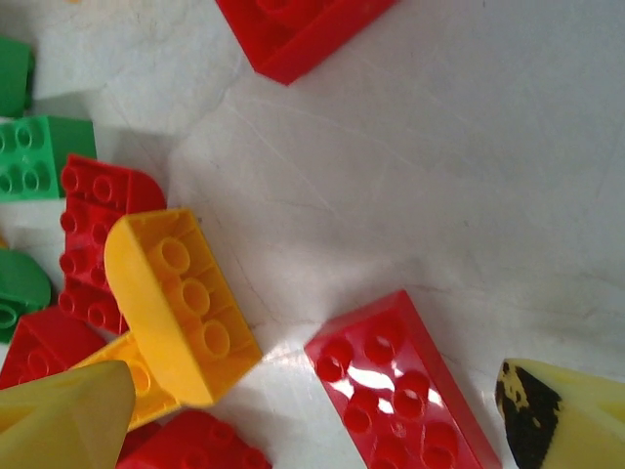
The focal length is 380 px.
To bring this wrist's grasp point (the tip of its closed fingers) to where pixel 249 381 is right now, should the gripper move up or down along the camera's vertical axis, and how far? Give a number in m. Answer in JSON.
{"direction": "down", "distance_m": 0.021}

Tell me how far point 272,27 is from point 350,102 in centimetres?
3.1

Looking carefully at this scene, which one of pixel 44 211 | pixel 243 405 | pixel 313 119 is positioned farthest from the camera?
pixel 44 211

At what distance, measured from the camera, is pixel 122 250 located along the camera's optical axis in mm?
119

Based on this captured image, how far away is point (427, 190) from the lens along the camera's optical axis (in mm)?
113

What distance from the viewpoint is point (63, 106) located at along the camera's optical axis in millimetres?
163

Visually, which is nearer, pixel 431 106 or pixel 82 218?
pixel 431 106

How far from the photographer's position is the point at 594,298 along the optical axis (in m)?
0.10

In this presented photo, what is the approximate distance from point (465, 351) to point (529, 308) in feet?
0.07

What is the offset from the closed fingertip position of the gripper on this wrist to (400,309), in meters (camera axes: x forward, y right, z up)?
(0.015, 0.025, 0.014)

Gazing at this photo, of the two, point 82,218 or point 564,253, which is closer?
point 564,253

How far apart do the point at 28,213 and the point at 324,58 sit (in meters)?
0.16

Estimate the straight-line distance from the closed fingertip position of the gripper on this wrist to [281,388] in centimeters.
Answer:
5.6

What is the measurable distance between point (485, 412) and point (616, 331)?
0.04m

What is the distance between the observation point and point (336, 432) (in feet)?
0.45

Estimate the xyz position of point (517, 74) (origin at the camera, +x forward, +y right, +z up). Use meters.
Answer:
(0.100, 0.055, 0.042)

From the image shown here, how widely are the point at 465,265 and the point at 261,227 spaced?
6.8 centimetres

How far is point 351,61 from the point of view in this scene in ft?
0.38

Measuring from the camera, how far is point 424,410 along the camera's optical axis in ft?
0.34

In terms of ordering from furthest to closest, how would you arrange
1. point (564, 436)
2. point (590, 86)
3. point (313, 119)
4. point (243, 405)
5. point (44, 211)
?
point (44, 211) > point (243, 405) > point (313, 119) > point (590, 86) > point (564, 436)

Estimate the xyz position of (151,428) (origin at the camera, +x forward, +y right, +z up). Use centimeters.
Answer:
(16.2, -6.6, -8.2)

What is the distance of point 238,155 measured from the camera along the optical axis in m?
0.14

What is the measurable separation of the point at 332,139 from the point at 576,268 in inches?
3.06

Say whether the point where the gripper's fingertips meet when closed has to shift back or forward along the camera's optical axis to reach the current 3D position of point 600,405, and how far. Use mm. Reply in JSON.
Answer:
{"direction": "back", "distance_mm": 26}

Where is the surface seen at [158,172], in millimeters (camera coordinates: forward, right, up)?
(149, -58, 25)

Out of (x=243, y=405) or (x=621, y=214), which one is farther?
(x=243, y=405)

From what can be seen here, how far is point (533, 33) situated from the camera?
0.10m
